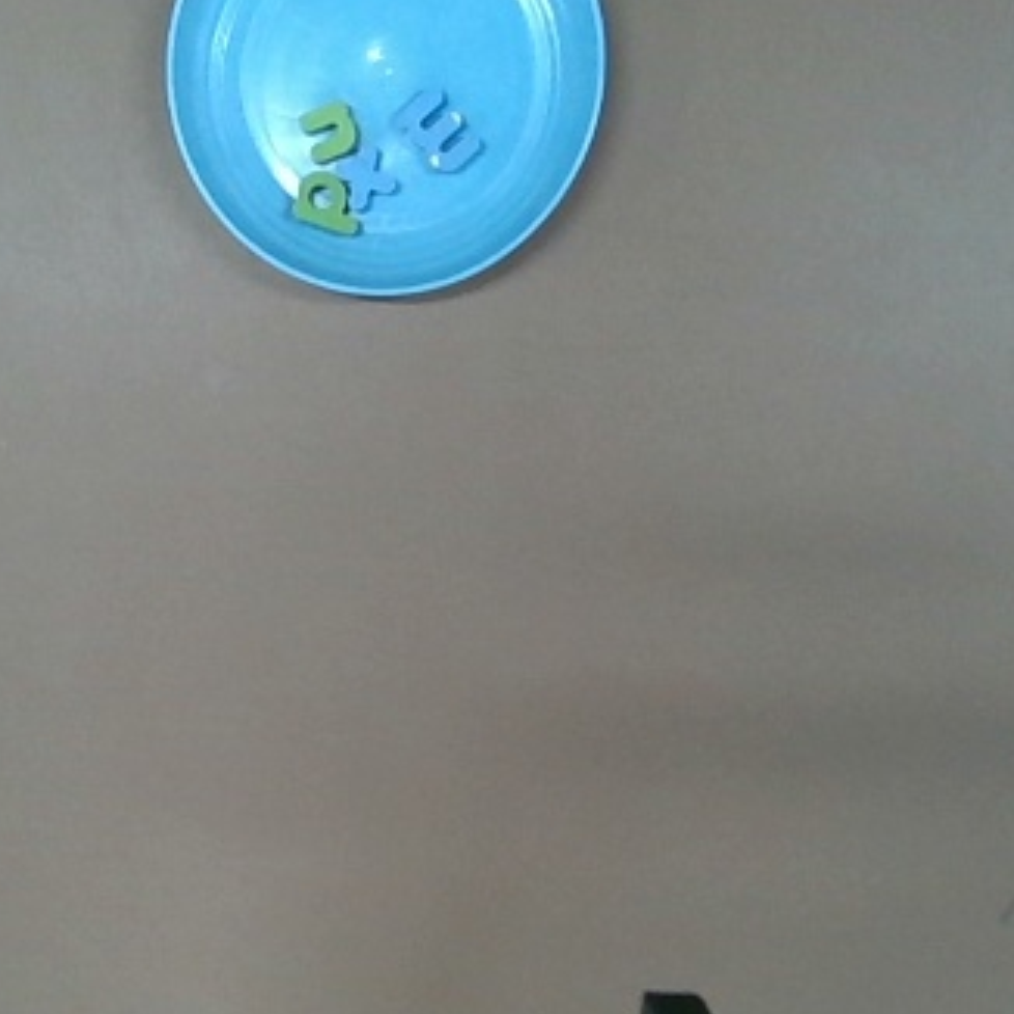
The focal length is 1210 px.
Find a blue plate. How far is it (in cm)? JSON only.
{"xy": [387, 32], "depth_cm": 55.7}
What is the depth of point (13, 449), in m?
0.612
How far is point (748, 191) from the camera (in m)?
0.567
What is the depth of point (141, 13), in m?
0.567
